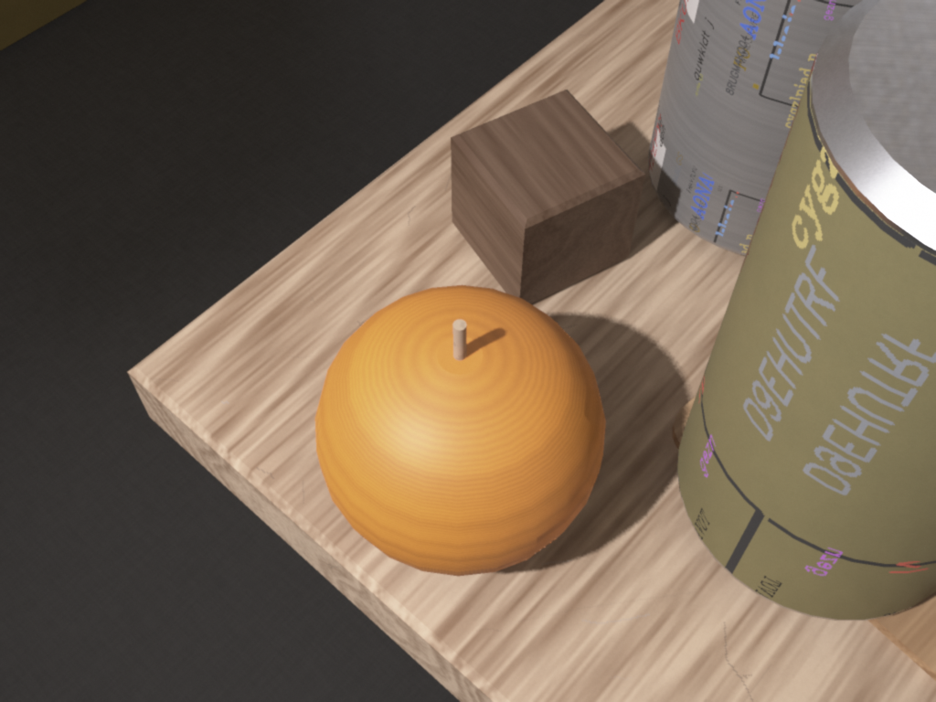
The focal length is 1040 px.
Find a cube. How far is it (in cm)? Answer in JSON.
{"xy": [544, 196], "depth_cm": 25.3}
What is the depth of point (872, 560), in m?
0.197
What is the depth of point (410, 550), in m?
0.207
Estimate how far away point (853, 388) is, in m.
0.162
